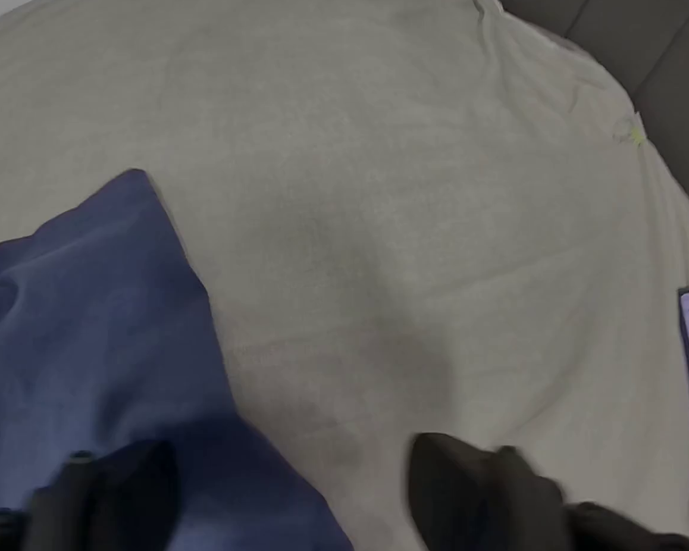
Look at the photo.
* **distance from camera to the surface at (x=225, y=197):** 15.0 cm
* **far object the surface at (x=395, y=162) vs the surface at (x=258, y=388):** The surface at (x=395, y=162)
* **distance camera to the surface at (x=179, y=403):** 8.5 cm
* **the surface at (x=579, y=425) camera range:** 13.5 cm
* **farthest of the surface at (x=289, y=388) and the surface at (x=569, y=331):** The surface at (x=569, y=331)
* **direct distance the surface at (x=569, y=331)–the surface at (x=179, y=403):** 18.3 cm
